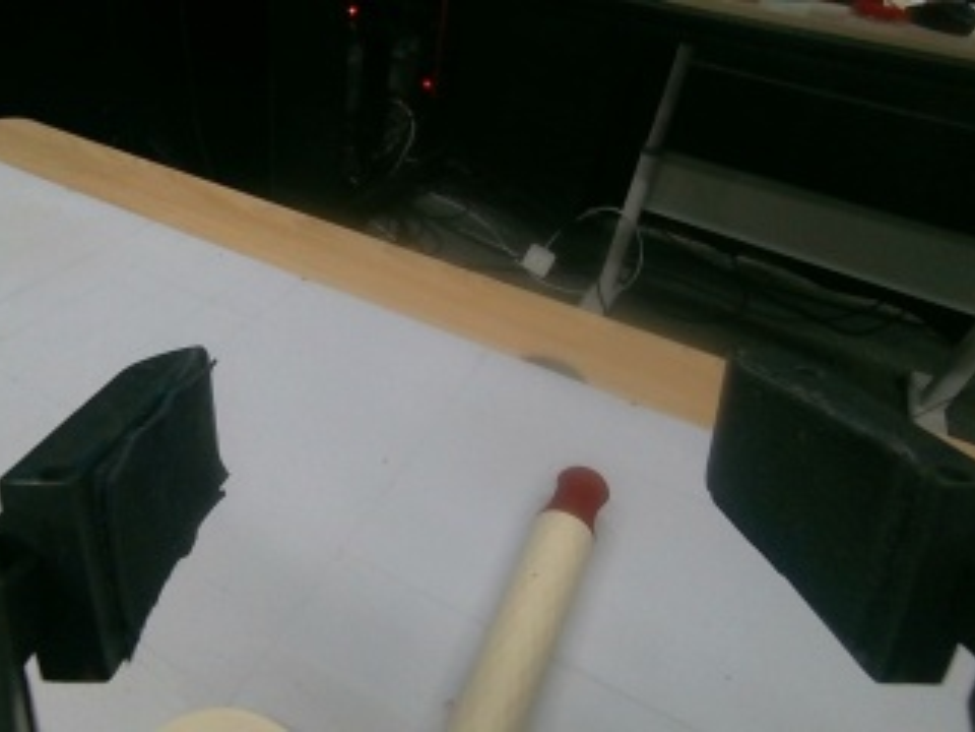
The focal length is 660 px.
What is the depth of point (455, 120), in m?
1.934
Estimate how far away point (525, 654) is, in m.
0.209
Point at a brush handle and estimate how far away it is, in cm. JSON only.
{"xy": [495, 703], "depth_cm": 19.7}
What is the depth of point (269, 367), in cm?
33.3
